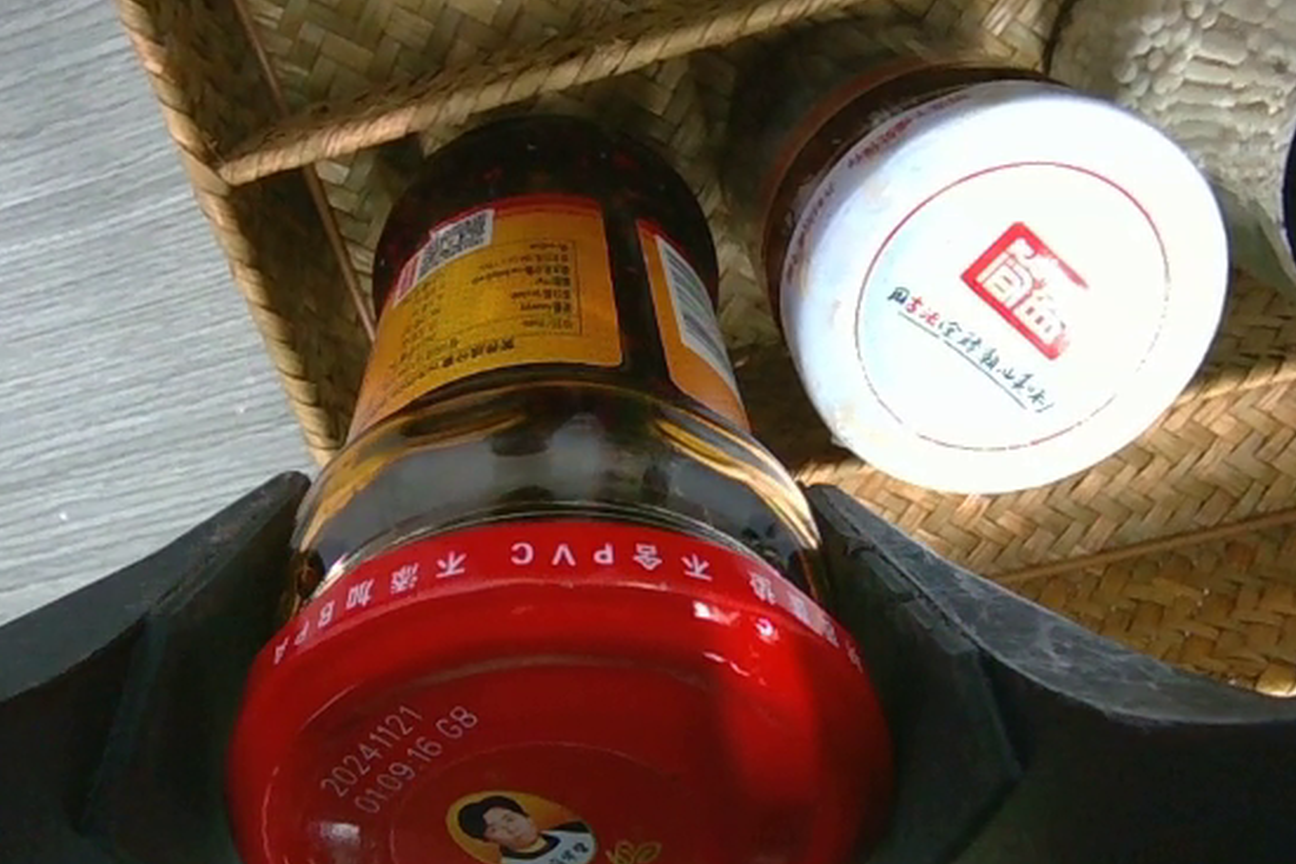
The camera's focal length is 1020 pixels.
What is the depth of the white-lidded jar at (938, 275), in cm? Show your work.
Physical size ≈ 6.1 cm
Edges: (776, 300), (1224, 232)
Size in pixels = √((1224 − 776)² + (300 − 232)²) = 453 px
Depth = focal length × physical size / size in pixels = 1020 × 6.1 / 453 = 13.7 cm
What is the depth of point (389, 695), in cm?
8.4
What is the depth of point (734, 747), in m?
0.087
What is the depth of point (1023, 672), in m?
0.077
